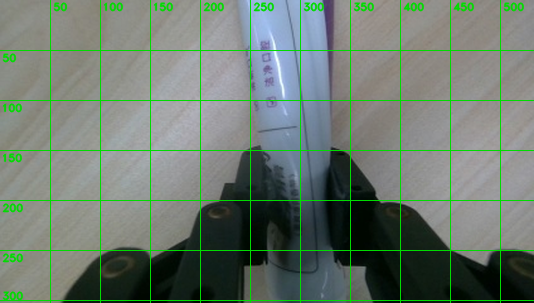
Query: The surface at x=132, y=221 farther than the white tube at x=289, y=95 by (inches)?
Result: 1.6
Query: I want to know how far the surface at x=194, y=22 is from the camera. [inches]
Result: 4.5
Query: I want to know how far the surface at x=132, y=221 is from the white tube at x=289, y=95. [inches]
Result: 3.6
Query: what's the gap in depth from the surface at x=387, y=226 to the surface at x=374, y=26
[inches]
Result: 2.0
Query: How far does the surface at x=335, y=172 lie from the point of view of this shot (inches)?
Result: 3.3
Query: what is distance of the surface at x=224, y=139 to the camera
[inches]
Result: 4.7
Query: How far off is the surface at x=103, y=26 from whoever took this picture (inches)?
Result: 4.5
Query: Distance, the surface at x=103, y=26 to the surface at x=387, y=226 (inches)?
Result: 5.1
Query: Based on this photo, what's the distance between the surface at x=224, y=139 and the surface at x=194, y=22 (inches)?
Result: 2.0
